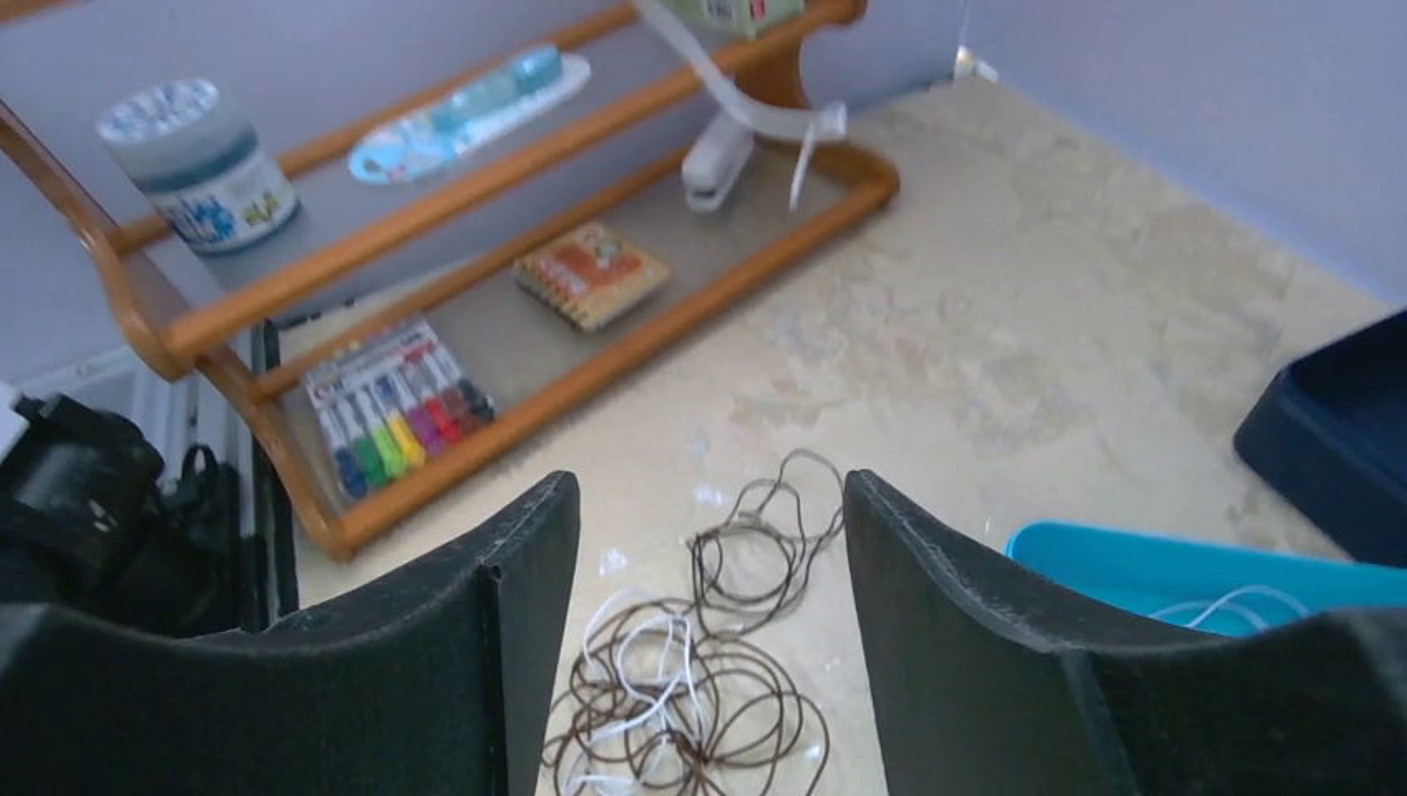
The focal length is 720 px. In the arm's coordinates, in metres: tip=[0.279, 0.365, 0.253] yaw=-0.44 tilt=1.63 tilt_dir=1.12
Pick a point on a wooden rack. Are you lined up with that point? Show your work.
Wooden rack: at (178, 332)
Going straight down, the gripper lands at: (785, 794)
Offset right in the picture ≈ -0.275 m
Offset up in the picture ≈ 0.175 m
Picture right, in the arm's axes = (cos(yaw), sin(yaw)) = (cos(-0.44), sin(-0.44)) = (0.905, -0.426)
Picture up, in the arm's axes = (-sin(yaw), cos(yaw)) = (0.426, 0.905)
Move = offset right × picture right + offset up × picture up = -0.275 × (0.905, -0.426) + 0.175 × (0.426, 0.905) = (-0.174, 0.276) m
Target = tip + move = (0.279, 0.365) + (-0.174, 0.276) = (0.105, 0.641) m
Distance to move = √((-0.174)² + 0.276²) = 0.326 m
Lined up (within 0.02 m)? 0.326 ≥ 0.02, so no
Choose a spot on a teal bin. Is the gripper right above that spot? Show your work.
Teal bin: at (1150, 572)
Going straight down, the gripper lands at: (785, 794)
Offset right in the picture ≈ 0.184 m
Offset up in the picture ≈ 0.082 m
Picture right, in the arm's axes = (cos(yaw), sin(yaw)) = (cos(-0.44), sin(-0.44)) = (0.905, -0.426)
Picture up, in the arm's axes = (-sin(yaw), cos(yaw)) = (0.426, 0.905)
Move = offset right × picture right + offset up × picture up = 0.184 × (0.905, -0.426) + 0.082 × (0.426, 0.905) = (0.201, -0.004) m
Target = tip + move = (0.279, 0.365) + (0.201, -0.004) = (0.480, 0.361) m
Distance to move = √(0.201² + (-0.004)²) = 0.201 m
Lined up (within 0.02 m)? 0.201 ≥ 0.02, so no
